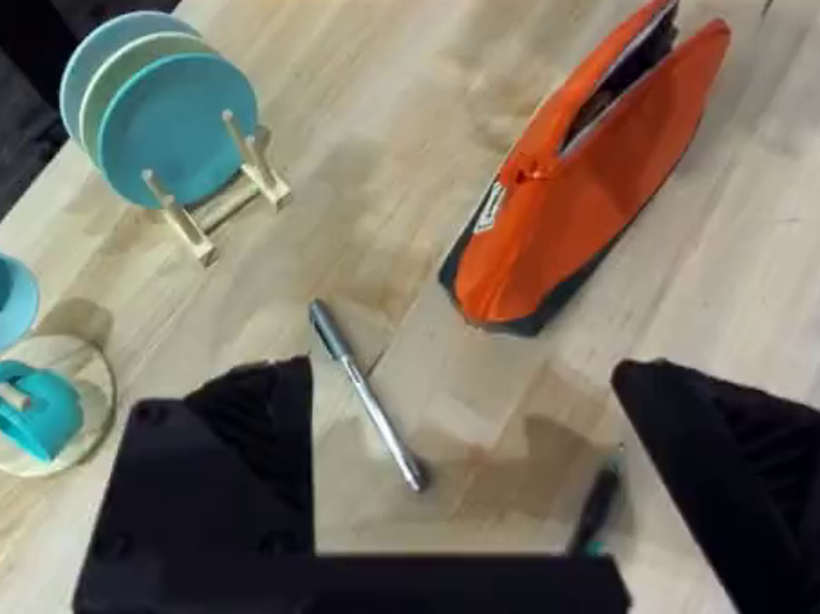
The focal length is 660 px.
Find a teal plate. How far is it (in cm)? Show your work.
Position in the image: (165, 136)
Opposite edges: (117, 191), (237, 71)
Size in pixels = √((237 - 117)² + (191 - 71)²) = 170 px
Actual size ≈ 11.1 cm
Distance = focal length · actual size / size in pixels = 660 · 11.1 / 170 = 43.1 cm
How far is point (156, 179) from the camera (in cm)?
42.9
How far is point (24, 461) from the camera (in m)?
0.442
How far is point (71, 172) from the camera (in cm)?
52.6
